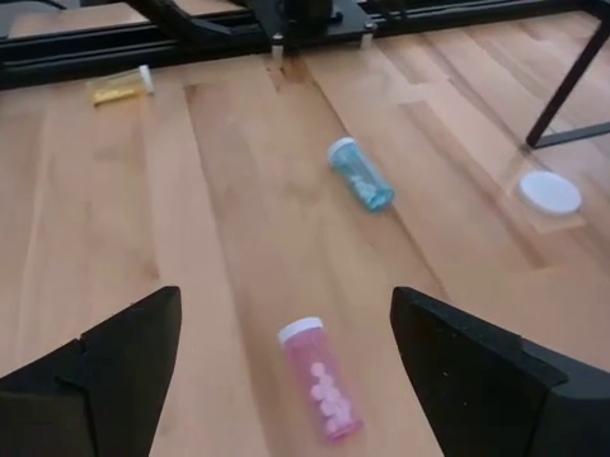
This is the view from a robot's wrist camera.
> To slide the pink vial at pixel <319, 380> away from the cap at pixel <548, 192>, which way should I push it, left or right, from the camera's view?
left
> If a cursor that belongs on the cap at pixel <548, 192> sat on the teal vial at pixel <360, 174> instead, which way would it be off, left or right?
left
